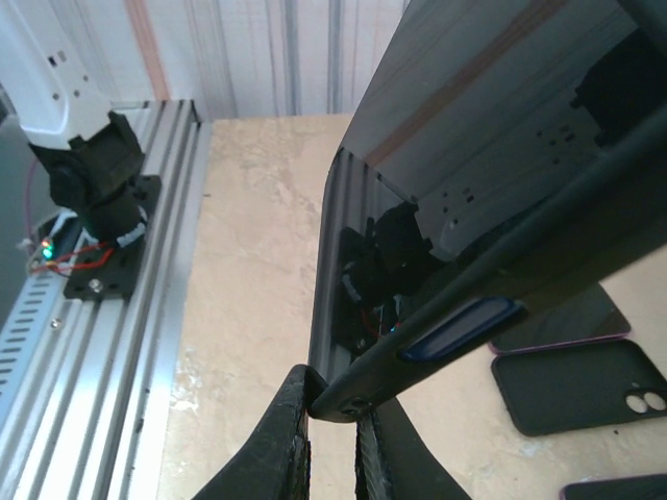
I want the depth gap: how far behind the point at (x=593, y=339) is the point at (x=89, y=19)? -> By about 8.2 inches.
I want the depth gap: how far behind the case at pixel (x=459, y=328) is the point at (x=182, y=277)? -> By about 15.5 inches.
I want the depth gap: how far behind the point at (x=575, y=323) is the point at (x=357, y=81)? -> By about 12.0 inches.
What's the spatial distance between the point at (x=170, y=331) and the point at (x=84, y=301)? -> The distance is about 4.1 inches.
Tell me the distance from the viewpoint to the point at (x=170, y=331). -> 16.1 inches, roughly.
